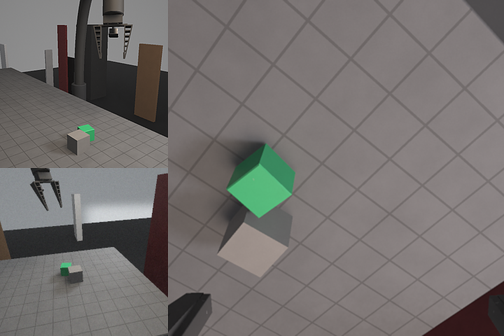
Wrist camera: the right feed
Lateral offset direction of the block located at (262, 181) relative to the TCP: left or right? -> Left.
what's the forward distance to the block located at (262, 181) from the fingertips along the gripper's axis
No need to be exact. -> Approx. 23 cm.
